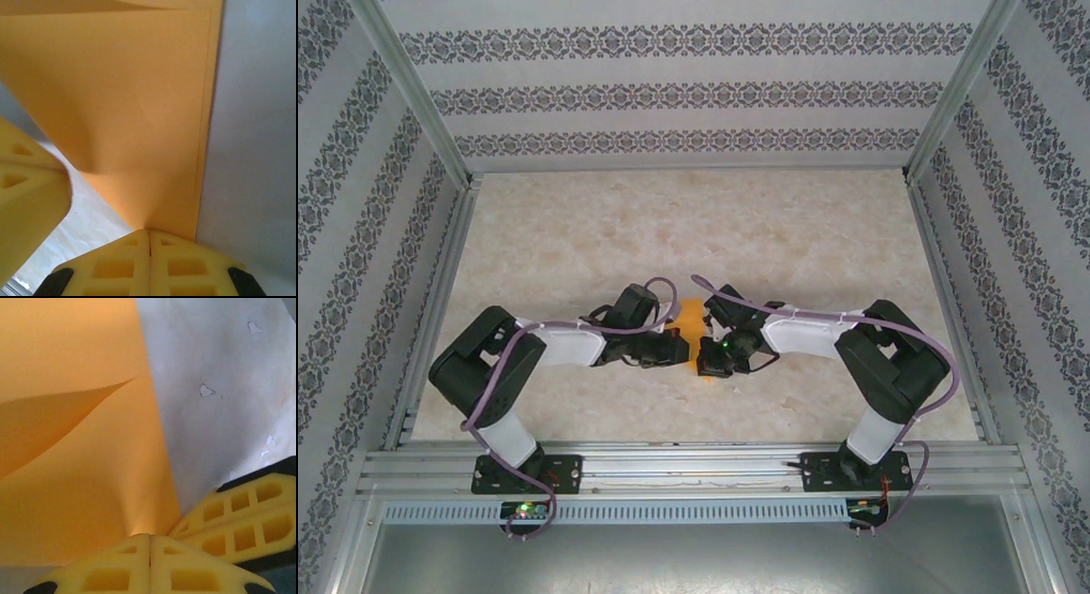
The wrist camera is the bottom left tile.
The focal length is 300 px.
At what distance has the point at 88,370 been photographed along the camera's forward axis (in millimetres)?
89

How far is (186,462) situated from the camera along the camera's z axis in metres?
0.13

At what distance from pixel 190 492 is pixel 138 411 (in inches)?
2.10

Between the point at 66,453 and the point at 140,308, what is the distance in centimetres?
5.5

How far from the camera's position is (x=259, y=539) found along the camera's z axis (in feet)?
0.32

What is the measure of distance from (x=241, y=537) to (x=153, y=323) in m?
0.08

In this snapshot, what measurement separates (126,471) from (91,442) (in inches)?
0.75

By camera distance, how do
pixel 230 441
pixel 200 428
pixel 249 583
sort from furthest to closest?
pixel 230 441 → pixel 200 428 → pixel 249 583

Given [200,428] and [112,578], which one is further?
[200,428]

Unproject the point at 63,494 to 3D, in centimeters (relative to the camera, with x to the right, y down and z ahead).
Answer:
(-2.4, 1.4, 8.6)

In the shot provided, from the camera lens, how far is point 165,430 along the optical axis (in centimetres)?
12.0

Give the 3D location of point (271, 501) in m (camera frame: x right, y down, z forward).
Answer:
(0.044, 0.020, 0.108)

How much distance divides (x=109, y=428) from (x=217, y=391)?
0.07 metres

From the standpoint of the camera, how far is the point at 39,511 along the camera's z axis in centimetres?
8.2

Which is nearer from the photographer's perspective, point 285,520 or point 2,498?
point 2,498

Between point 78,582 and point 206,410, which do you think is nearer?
point 78,582

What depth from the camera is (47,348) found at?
0.08 meters

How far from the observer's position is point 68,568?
71mm

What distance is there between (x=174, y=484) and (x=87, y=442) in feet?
0.17

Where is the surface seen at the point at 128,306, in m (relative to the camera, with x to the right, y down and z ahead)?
(-0.006, -0.045, 0.096)

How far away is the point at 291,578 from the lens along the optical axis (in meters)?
0.09

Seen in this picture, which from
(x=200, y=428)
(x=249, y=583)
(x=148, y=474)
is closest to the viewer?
(x=249, y=583)

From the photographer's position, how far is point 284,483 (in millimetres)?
113
